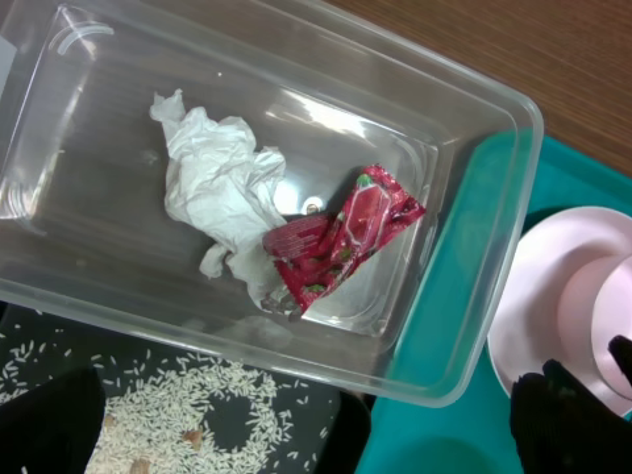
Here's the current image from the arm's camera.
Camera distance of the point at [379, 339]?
approximately 33.9 cm
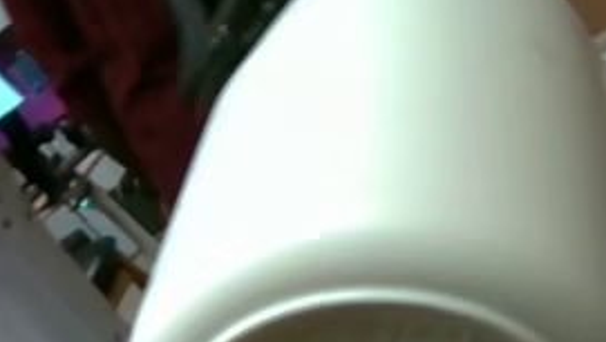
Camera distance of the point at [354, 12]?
approximately 10.0 cm
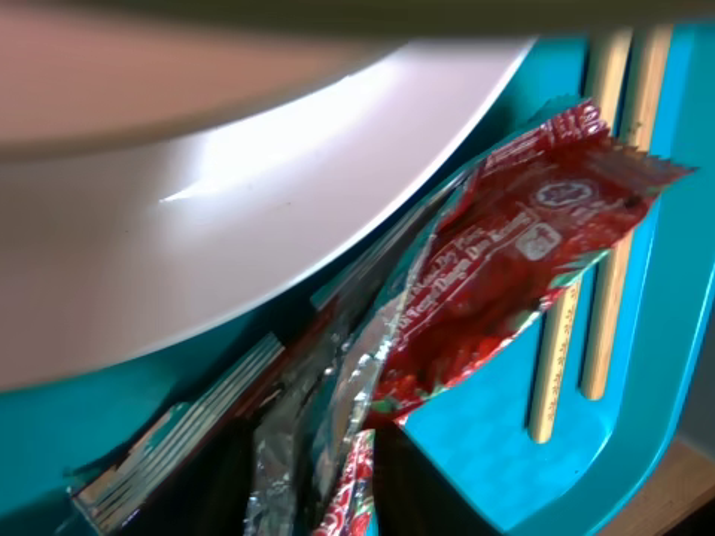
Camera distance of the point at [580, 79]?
approximately 11.9 cm
